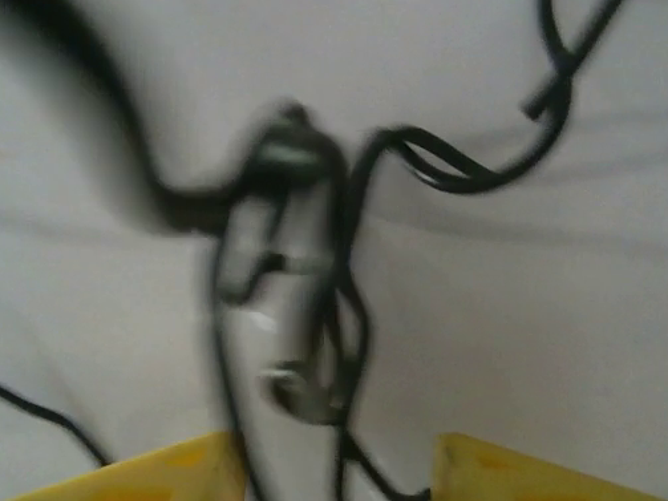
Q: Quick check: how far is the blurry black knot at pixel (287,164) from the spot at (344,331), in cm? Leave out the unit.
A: 3.4
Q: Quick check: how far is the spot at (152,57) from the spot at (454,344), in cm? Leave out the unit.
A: 8.6
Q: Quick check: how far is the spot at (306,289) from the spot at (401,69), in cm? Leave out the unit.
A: 4.5
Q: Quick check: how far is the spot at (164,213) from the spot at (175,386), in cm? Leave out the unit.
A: 3.9
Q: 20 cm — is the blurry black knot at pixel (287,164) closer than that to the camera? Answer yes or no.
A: Yes.
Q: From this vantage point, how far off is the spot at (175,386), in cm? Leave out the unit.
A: 11.8
